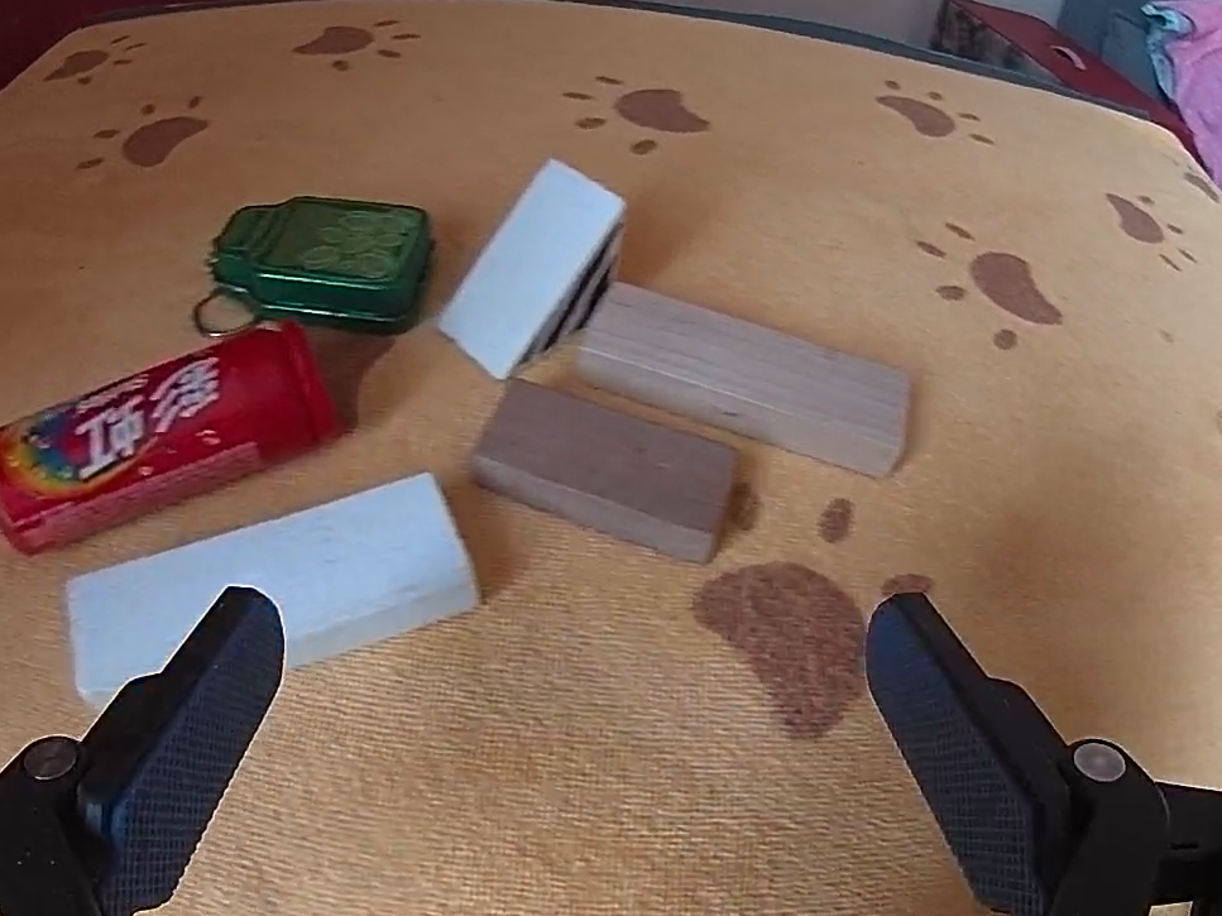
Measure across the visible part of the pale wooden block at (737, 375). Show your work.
Actual span ≈ 8.9 cm
Edges: (588, 328), (904, 429)
Apparent span = sqrt((904 - 588)^2 + (429 - 328)^2) = 332 px
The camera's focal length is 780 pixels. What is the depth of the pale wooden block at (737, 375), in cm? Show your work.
Distance = focal length * actual span / apparent span = 780 * 8.9 / 332 = 20.9 cm
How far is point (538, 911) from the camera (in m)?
0.122
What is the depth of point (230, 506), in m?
0.177
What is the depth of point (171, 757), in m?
0.073
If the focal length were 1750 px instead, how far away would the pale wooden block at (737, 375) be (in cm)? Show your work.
Distance = focal length * actual span / apparent span = 1750 * 8.9 / 332 = 46.9 cm
